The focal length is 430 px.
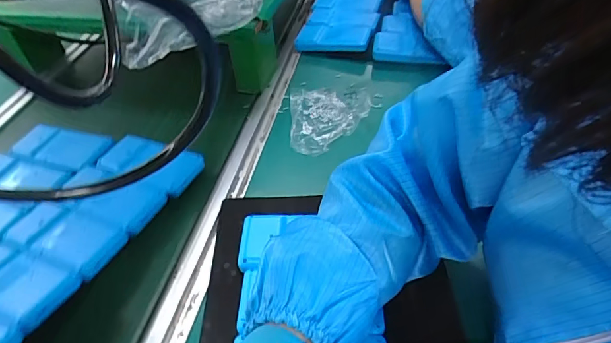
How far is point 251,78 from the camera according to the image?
71.6 centimetres

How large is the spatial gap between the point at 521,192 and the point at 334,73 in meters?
0.504

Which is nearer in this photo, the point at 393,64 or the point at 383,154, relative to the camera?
the point at 383,154

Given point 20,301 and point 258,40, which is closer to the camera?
point 20,301

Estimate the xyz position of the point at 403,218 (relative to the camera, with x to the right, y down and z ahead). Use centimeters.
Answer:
(7.6, 3.6, 33.2)

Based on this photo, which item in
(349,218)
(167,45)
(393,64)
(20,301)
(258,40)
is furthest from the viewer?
(393,64)

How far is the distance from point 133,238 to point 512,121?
42.4cm

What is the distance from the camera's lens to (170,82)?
2.002ft

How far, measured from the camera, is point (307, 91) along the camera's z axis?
68.3cm

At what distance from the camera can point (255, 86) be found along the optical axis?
2.406ft

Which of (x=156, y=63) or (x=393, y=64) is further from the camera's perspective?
(x=393, y=64)

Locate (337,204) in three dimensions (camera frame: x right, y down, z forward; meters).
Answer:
(0.025, 0.026, 0.338)

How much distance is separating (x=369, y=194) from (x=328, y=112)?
34.5cm

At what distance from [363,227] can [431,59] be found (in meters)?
0.487

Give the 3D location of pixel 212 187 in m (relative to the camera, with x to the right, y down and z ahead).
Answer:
(-0.125, 0.022, 0.575)

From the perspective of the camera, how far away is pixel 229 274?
18.13 inches

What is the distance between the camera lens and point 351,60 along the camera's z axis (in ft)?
2.504

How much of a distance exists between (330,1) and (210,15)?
39.0 centimetres

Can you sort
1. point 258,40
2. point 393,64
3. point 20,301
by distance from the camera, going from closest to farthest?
point 20,301 → point 258,40 → point 393,64

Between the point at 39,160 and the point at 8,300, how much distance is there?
26.7 centimetres

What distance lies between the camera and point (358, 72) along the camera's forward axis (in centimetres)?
74.1

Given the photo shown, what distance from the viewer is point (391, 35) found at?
771 mm

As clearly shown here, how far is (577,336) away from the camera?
26.0 cm
